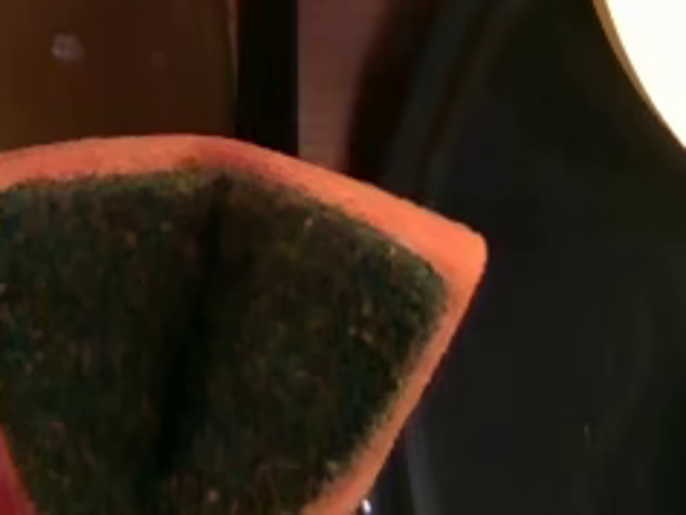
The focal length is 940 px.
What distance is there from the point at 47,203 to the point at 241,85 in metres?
0.131

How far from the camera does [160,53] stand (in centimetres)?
20.9

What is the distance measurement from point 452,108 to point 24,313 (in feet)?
0.506

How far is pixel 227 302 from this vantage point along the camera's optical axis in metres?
0.088

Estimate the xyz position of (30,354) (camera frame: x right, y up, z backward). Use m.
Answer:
(-0.028, -0.009, -0.082)

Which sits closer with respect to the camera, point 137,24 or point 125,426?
point 125,426

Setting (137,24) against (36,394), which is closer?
(36,394)

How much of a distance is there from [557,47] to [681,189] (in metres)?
0.045

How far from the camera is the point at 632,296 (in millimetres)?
238

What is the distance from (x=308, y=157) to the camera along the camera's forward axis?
22.2cm

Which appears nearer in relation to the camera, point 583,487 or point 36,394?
point 36,394

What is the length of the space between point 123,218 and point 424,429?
151 mm

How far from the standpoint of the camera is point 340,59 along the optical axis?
223 millimetres

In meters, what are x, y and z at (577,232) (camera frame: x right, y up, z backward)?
(0.052, 0.006, -0.234)

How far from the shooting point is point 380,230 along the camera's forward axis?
0.093 metres

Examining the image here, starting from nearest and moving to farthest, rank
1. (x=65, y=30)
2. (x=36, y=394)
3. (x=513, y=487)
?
(x=36, y=394) < (x=65, y=30) < (x=513, y=487)

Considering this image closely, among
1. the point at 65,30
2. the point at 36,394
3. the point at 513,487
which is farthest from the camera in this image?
the point at 513,487

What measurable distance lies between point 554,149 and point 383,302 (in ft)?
0.492

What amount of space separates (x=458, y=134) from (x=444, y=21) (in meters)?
0.027

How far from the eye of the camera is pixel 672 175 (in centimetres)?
24.0

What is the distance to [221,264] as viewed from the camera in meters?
0.089

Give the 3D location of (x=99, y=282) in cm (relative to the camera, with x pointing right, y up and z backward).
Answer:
(-2.2, -0.2, -8.4)

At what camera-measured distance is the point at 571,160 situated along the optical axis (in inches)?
9.17
